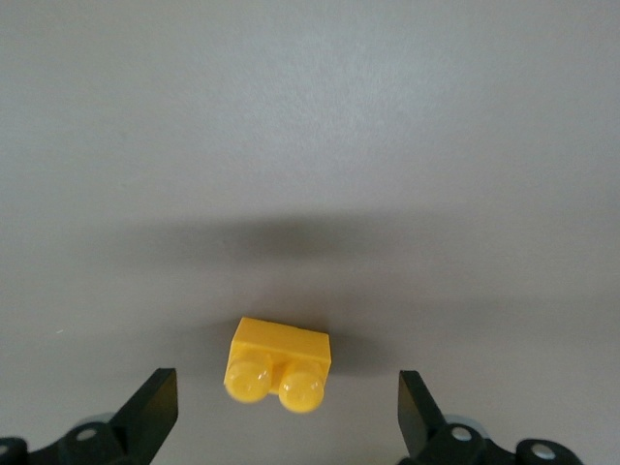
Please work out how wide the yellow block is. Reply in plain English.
Looks like 6.0 cm.

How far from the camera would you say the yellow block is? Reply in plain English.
22.6 cm, roughly.

